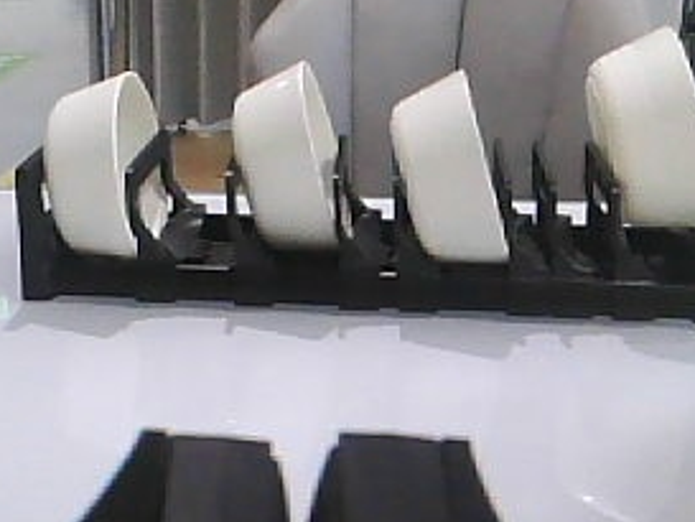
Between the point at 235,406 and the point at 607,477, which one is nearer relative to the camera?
the point at 607,477

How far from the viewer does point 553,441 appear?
578 mm

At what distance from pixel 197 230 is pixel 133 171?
68 millimetres

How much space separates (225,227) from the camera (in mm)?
798

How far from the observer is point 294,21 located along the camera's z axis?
1559 mm

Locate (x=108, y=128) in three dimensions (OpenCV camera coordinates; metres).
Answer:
(-0.136, -0.075, 0.704)

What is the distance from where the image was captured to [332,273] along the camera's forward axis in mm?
717

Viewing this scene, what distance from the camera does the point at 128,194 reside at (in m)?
0.713

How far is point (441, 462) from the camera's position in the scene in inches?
4.34

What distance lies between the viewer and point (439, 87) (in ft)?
2.383

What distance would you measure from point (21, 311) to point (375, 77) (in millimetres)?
992

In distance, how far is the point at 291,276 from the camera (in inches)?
28.17

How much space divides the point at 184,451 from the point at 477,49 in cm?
155.5

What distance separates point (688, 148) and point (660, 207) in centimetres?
3.8

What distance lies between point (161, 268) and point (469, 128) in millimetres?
193

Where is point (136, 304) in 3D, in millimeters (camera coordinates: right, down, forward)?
(-124, 25, 725)

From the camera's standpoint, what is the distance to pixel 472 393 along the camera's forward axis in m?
0.625

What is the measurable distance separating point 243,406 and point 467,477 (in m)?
0.502

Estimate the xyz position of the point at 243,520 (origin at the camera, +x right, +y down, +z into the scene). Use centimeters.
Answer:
(-0.8, 2.1, 10.0)
